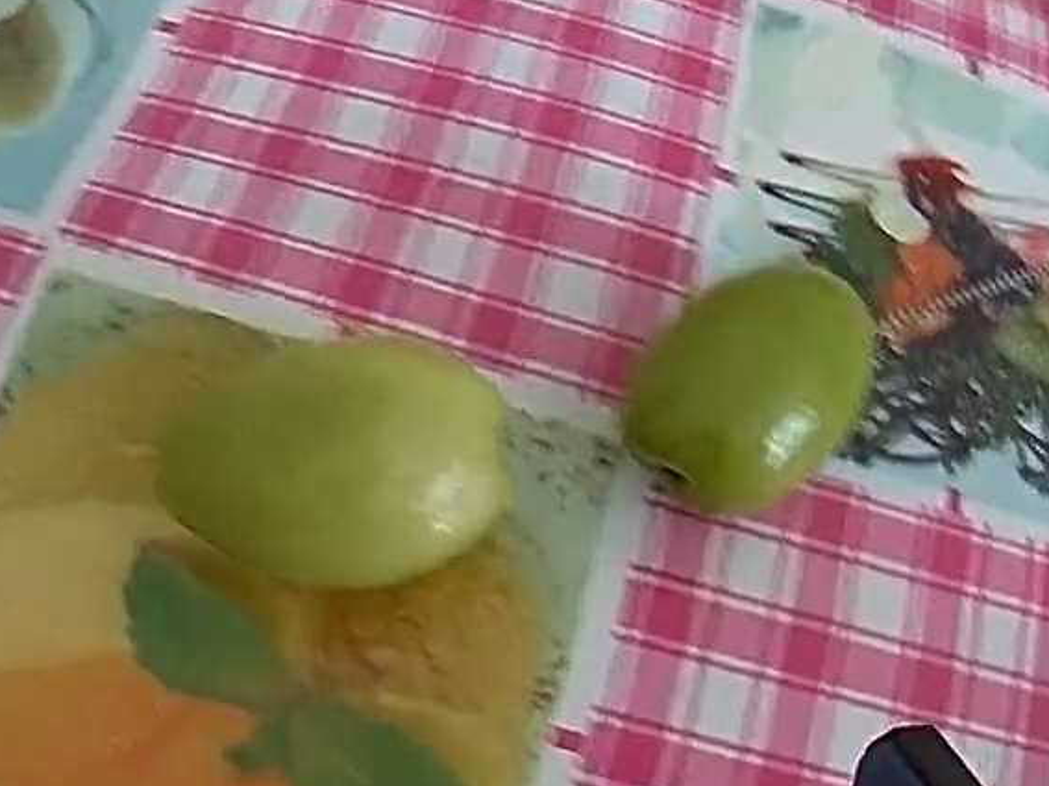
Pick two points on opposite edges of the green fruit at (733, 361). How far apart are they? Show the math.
Actual size ~ 3.6 cm
Edge pixels: (677, 312), (834, 451)
Size in pixels = sqrt((834 - 677)**2 + (451 - 312)**2) = 210 px
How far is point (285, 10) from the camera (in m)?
0.25
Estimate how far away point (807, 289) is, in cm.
18.8
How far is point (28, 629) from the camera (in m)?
0.18
